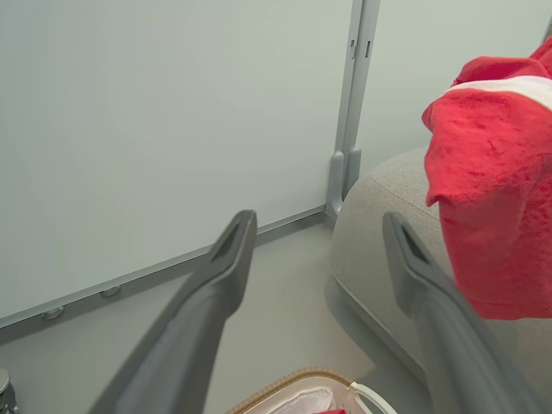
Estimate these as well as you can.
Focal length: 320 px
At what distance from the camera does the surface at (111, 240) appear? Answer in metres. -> 0.604
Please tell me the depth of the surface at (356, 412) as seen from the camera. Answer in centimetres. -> 39.5
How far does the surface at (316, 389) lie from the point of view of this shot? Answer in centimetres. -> 41.7
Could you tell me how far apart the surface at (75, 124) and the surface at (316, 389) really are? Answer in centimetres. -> 50.7
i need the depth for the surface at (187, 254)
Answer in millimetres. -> 714
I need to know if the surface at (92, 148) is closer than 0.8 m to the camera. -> Yes
